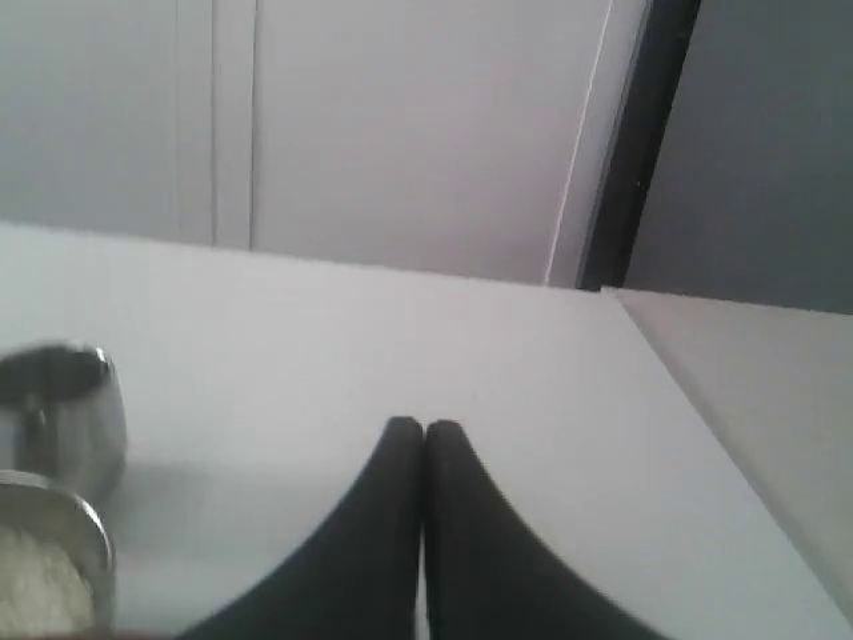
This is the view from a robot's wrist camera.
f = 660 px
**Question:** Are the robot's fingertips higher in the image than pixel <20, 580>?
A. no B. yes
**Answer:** B

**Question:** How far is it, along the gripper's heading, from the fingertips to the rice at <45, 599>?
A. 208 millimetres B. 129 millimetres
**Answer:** B

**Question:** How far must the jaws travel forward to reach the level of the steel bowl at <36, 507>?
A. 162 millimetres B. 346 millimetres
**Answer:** A

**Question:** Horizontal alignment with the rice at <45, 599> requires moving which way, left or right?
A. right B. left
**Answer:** B

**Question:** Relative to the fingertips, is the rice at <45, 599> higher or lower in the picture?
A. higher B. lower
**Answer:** B

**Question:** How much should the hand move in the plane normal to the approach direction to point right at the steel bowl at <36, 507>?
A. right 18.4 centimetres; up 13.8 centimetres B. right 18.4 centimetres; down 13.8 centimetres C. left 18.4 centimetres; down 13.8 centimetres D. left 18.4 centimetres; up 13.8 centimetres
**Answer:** C

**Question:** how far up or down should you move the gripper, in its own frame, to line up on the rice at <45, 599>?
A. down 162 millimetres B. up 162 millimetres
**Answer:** A

